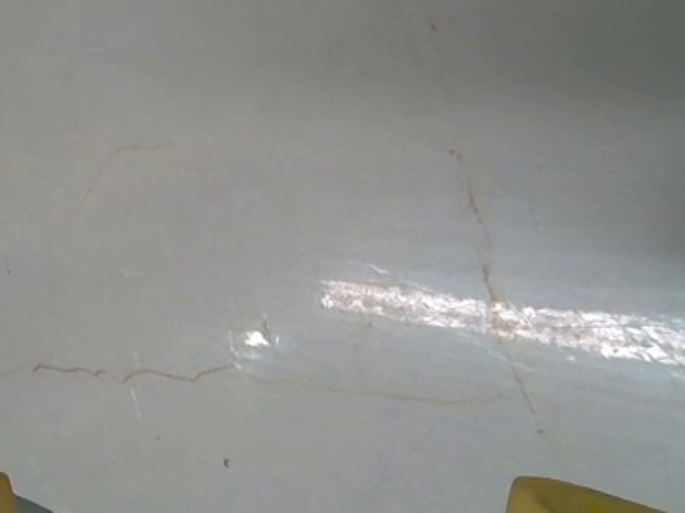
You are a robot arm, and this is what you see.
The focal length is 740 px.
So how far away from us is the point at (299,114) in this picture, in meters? About 0.160 m
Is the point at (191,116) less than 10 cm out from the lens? No
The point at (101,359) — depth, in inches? About 8.9 in
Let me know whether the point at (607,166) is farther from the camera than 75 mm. Yes
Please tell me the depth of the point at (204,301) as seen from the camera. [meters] About 0.193 m
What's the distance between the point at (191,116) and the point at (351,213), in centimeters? About 4.8 cm
